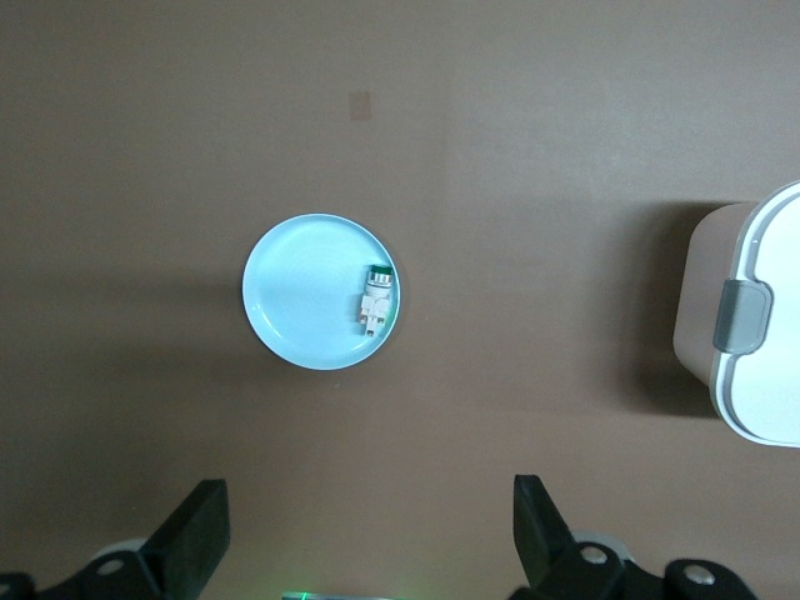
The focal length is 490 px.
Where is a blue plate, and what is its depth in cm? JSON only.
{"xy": [306, 269], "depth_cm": 57.5}
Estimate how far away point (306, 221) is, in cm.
56.1
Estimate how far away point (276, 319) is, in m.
0.588
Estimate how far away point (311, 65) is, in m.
0.531
